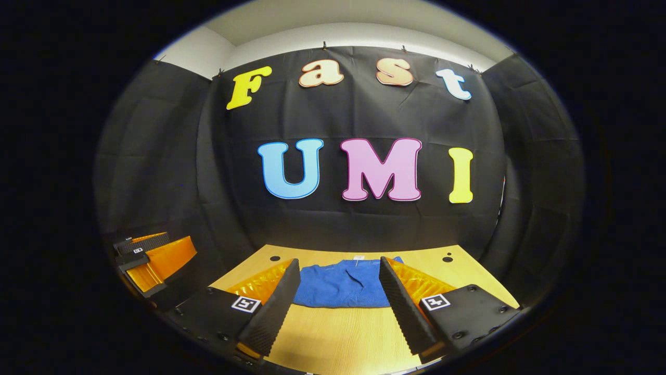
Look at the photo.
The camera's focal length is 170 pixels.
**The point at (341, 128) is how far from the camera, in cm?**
approximately 70.0 cm

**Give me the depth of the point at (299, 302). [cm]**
approximately 40.4 cm

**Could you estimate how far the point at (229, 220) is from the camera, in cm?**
approximately 84.6 cm

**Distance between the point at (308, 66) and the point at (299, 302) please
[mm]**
approximately 1195 mm

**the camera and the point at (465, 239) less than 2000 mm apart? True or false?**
true

